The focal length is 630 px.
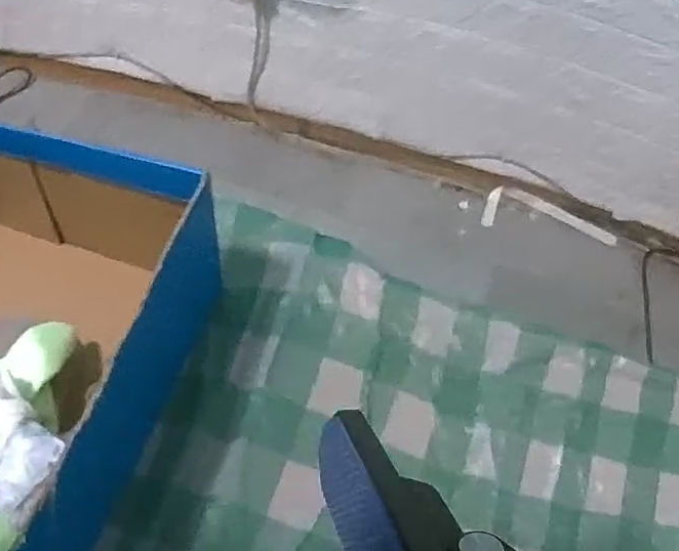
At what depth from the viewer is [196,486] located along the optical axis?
335mm

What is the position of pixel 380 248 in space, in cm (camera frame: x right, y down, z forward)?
(6.0, -3.9, 93.6)

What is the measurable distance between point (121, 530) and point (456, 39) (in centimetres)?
74.8

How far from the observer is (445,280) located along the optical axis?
0.920m

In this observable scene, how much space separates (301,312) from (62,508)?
0.200 metres

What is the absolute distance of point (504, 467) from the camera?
38.0 cm

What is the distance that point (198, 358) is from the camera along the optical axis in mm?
385

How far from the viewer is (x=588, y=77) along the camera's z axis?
0.804 meters

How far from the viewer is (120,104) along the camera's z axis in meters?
1.048

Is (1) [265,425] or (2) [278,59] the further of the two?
(2) [278,59]

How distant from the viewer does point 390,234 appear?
952mm

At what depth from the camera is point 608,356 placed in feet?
1.351

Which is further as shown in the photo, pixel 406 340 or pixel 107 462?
pixel 406 340

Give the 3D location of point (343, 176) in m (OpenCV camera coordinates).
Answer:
(0.008, -0.155, 1.001)

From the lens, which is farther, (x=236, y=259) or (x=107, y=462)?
(x=236, y=259)

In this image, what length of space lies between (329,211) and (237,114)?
0.808 feet

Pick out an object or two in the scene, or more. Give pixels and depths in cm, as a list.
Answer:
- box (174,306): 32.5 cm
- tablecloth (391,420): 38.3 cm

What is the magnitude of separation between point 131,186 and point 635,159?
793 mm
